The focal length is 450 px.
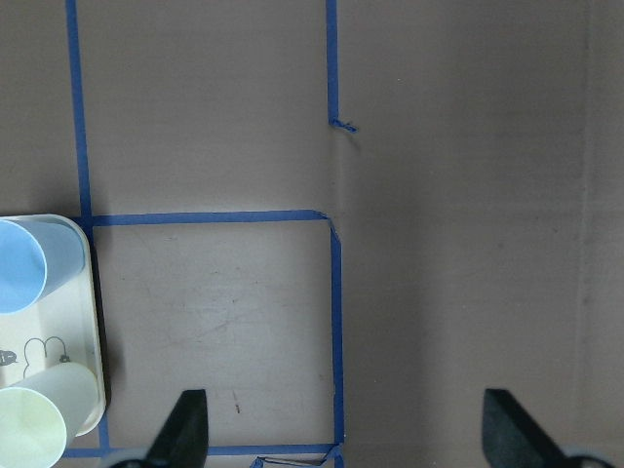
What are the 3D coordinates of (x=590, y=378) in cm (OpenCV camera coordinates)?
(27.7, 14.4, 45.3)

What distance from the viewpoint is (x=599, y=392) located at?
0.454m

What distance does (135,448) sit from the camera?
0.465 meters

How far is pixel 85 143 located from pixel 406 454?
1.452 feet

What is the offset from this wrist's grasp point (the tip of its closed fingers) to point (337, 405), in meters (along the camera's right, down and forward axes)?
(0.011, 0.114, 0.297)

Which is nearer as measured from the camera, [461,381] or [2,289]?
[2,289]

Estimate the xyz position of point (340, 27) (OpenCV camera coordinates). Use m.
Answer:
(0.024, -0.192, 0.417)

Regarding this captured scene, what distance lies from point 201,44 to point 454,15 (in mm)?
235

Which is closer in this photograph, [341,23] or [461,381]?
[341,23]

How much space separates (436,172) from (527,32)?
0.151 metres

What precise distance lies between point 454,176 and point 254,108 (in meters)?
0.200

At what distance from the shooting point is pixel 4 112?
42.7 centimetres

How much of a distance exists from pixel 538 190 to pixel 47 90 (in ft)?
1.561

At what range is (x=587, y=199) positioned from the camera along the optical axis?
0.433 metres

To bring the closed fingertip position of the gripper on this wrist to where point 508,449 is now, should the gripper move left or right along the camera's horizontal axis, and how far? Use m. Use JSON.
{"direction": "right", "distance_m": 0.042}

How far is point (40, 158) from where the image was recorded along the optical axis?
0.432m

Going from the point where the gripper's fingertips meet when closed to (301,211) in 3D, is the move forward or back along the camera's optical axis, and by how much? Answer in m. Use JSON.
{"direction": "forward", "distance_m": 0.276}

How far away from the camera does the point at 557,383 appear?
0.454 metres

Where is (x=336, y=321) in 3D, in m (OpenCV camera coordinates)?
(0.022, 0.084, 0.448)

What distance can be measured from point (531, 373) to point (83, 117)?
0.504 meters

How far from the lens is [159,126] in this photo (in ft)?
1.405

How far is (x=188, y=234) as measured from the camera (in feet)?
1.442

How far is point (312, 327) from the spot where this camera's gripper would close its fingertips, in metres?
0.291

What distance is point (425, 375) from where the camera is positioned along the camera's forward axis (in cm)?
45.4

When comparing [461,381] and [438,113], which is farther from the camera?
[461,381]
